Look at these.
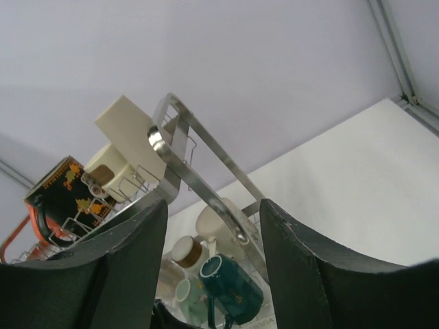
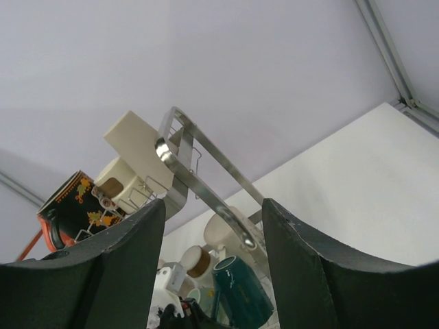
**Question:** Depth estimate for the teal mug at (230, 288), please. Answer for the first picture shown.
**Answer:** 45.4 centimeters

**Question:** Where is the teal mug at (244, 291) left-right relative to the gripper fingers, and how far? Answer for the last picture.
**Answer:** right by 4.5 centimeters

